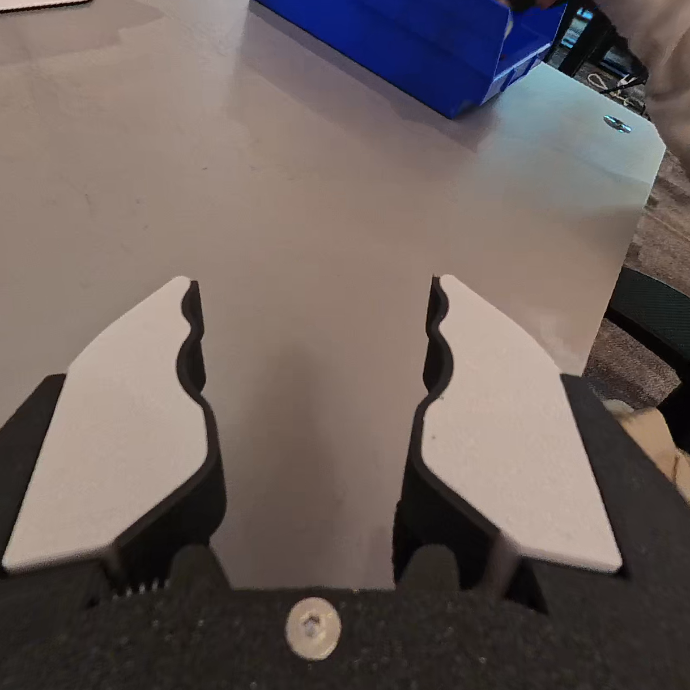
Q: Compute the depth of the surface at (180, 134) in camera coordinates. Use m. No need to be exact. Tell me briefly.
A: Looks like 0.30 metres.
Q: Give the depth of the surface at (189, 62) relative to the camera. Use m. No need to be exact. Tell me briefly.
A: The depth is 0.35 metres.
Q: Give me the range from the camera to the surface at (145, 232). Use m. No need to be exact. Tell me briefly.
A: About 0.24 metres from the camera.
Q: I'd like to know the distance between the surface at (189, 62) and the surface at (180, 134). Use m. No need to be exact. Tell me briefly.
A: Estimated: 0.11 metres.
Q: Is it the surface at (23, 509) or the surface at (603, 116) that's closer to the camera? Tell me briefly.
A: The surface at (23, 509) sits closer.
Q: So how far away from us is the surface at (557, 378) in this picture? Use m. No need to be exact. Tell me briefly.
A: It's roughly 0.09 metres from the lens.
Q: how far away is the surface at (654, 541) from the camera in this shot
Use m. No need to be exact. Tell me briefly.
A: Somewhere near 0.07 metres.
